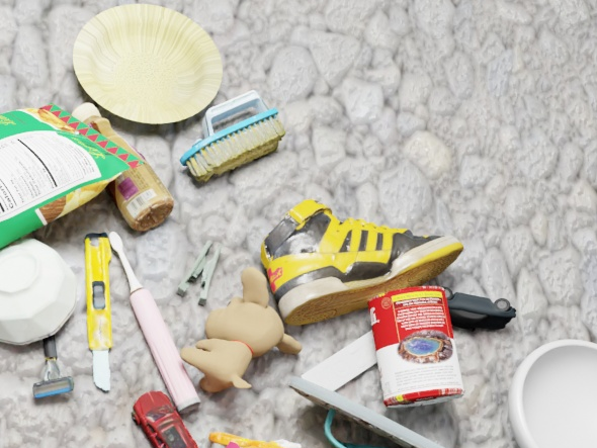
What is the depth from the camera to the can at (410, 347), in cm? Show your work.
Edges: (404, 288), (425, 405)
Physical size across the line of sight ≈ 12.9 cm
Size in pixels = √((425 - 404)² + (405 - 288)²) = 119 px
Focal length ≈ 930 px
Distance from the camera = focal length × physical size / size in pixels = 930 × 12.9 / 119 = 100.8 cm
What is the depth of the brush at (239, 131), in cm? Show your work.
Edges: (179, 160), (279, 116)
Physical size across the line of sight ≈ 13.2 cm
Size in pixels = √((279 - 179)² + (160 - 116)²) = 109 px
Distance from the camera = focal length × physical size / size in pixels = 930 × 13.2 / 109 = 112.6 cm
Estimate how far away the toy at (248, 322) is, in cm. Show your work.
Edges: (181, 356), (269, 292)
Physical size across the line of sight ≈ 11.6 cm
Size in pixels = √((269 - 181)² + (356 - 292)²) = 109 px
Distance from the camera = focal length × physical size / size in pixels = 930 × 11.6 / 109 = 99.0 cm
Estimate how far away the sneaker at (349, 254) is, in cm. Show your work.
Edges: (276, 304), (461, 242)
Physical size across the line of sight ≈ 22.5 cm
Size in pixels = √((461 - 276)² + (304 - 242)²) = 195 px
Distance from the camera = focal length × physical size / size in pixels = 930 × 22.5 / 195 = 107.3 cm
